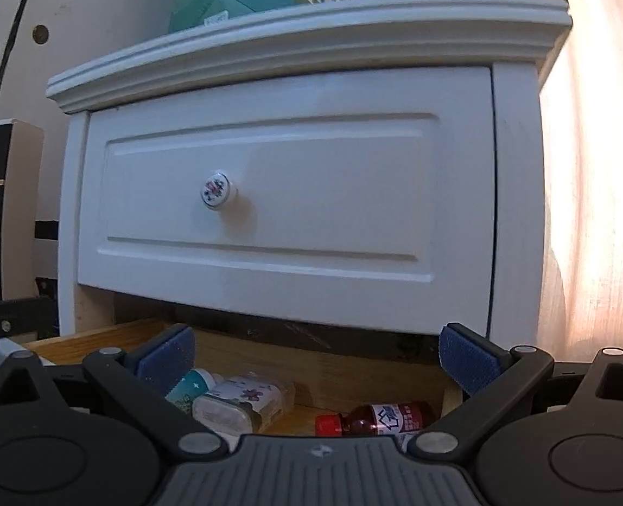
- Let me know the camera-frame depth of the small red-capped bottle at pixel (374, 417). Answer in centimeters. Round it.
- 29 centimeters
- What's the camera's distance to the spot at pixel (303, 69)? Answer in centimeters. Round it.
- 29 centimeters
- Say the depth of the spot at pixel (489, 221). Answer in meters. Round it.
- 0.25 meters
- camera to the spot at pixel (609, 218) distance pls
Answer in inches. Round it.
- 24 inches
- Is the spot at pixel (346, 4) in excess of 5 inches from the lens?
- yes
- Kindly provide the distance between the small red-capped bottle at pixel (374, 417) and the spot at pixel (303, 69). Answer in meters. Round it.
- 0.27 meters
